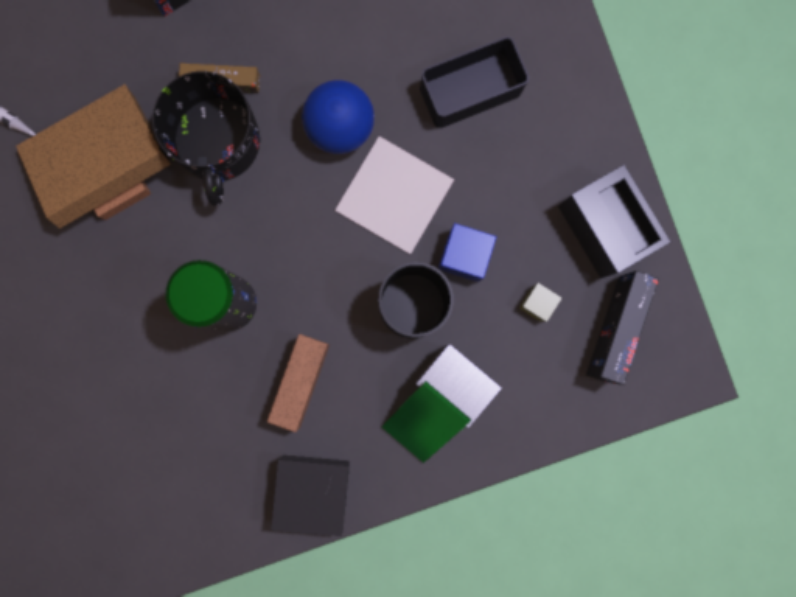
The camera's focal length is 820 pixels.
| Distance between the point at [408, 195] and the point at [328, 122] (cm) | 10.8 |
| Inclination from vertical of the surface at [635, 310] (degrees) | 90 |
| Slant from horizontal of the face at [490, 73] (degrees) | 0 |
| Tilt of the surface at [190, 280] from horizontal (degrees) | 0 |
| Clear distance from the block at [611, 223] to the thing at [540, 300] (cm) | 4.8 |
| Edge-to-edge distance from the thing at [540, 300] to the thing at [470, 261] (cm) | 4.6 |
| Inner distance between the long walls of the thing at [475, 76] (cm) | 4.5 |
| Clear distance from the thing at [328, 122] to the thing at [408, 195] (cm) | 1.5 |
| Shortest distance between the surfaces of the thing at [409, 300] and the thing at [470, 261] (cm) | 1.1 |
